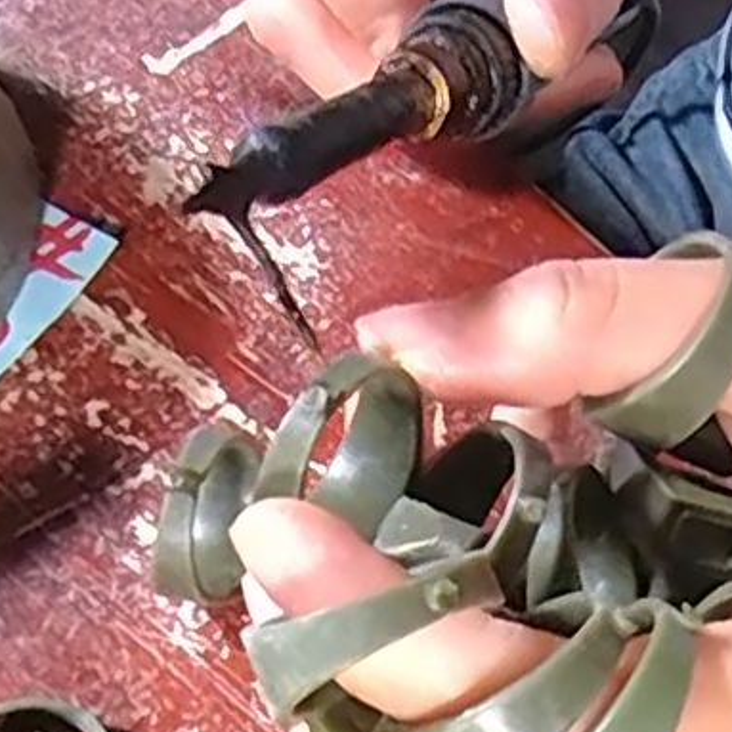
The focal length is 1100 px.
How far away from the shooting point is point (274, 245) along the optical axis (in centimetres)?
21.1

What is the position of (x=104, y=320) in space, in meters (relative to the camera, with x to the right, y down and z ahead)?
(-0.047, -0.008, 0.204)

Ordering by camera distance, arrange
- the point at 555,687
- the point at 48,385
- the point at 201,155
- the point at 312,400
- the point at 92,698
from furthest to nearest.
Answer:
the point at 201,155, the point at 48,385, the point at 92,698, the point at 312,400, the point at 555,687

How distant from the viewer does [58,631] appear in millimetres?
176

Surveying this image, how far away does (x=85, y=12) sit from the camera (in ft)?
0.794

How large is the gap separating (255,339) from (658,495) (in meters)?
0.088

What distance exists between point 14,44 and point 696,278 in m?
0.165

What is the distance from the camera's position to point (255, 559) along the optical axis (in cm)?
11.5

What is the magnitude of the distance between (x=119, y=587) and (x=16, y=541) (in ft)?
0.062

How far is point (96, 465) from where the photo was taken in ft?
0.623

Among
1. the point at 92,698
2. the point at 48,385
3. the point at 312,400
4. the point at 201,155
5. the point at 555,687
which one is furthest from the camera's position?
the point at 201,155

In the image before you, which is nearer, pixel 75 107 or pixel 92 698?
pixel 92 698

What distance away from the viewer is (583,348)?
12.8 centimetres

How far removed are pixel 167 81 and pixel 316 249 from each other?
0.053m

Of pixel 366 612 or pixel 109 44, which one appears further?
pixel 109 44

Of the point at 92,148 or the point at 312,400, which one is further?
the point at 92,148

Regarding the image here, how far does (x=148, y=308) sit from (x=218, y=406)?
0.080 ft

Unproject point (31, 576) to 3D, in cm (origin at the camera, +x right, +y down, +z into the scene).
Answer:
(-5.3, 3.3, 18.0)

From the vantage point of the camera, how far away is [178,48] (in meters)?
0.237

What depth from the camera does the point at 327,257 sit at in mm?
210

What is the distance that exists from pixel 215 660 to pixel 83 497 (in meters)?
0.036

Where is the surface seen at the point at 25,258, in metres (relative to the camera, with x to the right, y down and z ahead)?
(-0.062, -0.020, 0.208)

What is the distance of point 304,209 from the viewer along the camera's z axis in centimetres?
21.5
